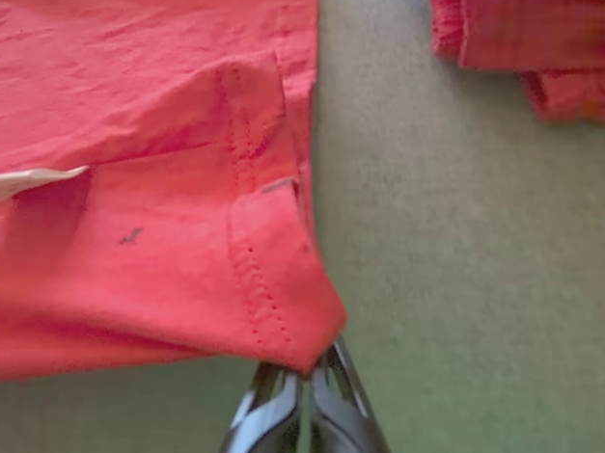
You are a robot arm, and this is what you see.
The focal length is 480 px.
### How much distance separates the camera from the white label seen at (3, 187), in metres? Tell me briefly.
Estimated at 0.165 m.

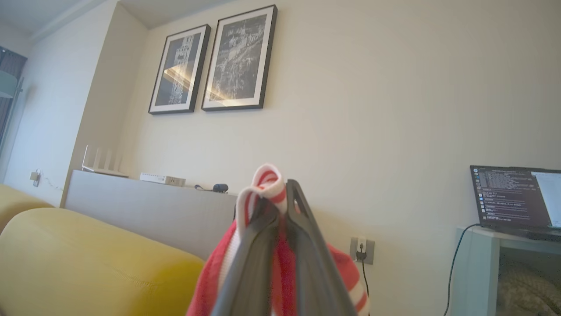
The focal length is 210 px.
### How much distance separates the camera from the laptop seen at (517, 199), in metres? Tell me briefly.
Estimated at 0.632 m.

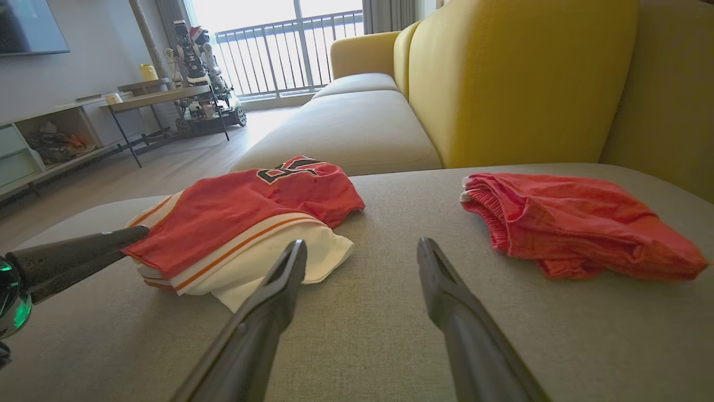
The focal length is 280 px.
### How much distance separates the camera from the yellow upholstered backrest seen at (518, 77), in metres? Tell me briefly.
Estimated at 0.510 m.

